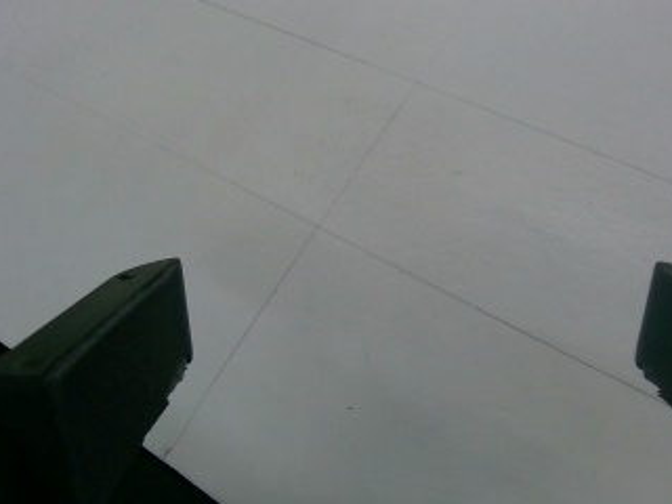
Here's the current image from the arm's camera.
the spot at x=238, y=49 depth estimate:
25.3 cm
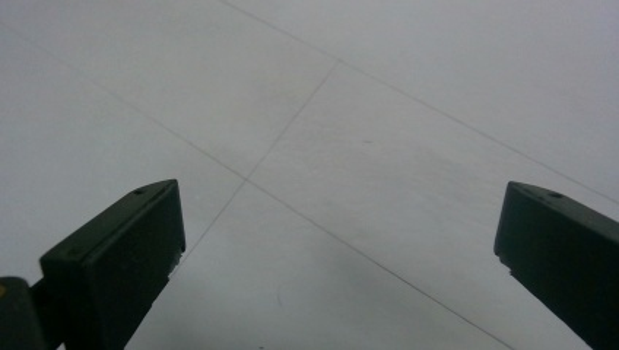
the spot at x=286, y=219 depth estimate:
15.5 cm
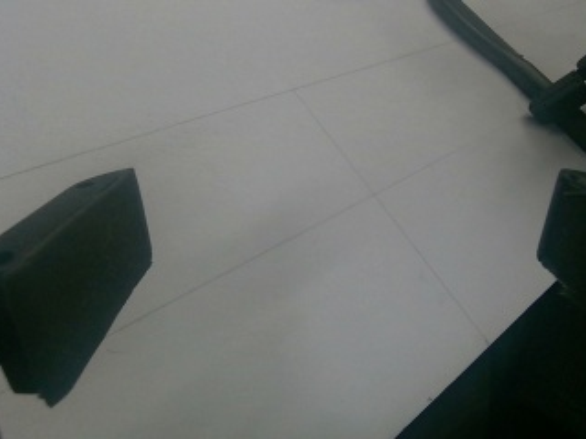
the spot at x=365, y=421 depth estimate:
18.0 cm
